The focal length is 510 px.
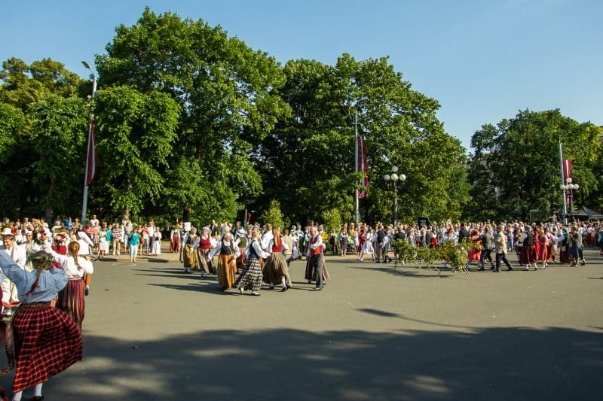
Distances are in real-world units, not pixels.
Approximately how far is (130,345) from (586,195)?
55.5 meters

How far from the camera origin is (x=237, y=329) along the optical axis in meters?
9.53

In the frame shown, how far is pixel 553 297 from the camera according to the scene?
13.5 metres

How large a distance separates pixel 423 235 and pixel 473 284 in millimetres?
12024

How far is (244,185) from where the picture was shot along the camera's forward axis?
36446 millimetres

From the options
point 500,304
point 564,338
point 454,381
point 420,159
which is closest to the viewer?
point 454,381

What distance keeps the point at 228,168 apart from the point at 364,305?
2347cm

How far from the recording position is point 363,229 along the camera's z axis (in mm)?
28738

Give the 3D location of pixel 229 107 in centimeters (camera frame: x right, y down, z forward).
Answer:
(-479, -619, 3350)

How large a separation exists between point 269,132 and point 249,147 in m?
3.96

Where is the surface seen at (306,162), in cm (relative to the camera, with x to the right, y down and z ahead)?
(38, -301, 3920)

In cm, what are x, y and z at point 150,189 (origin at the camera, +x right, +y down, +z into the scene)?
(-890, -65, 2995)

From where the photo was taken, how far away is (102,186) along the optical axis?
105 feet

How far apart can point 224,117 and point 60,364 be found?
28.9 m

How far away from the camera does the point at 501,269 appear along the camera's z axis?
71.5 ft

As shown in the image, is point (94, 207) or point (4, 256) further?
point (94, 207)

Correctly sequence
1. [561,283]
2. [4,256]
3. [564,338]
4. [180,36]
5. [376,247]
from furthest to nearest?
[180,36] > [376,247] > [561,283] > [564,338] > [4,256]

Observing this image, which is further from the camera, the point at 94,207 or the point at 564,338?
the point at 94,207

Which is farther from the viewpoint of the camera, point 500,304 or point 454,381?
point 500,304

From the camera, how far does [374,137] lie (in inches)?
1479

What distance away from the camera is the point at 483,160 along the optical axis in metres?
53.2

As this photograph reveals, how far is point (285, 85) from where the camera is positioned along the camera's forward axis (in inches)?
1623

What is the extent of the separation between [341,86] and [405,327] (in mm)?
29878
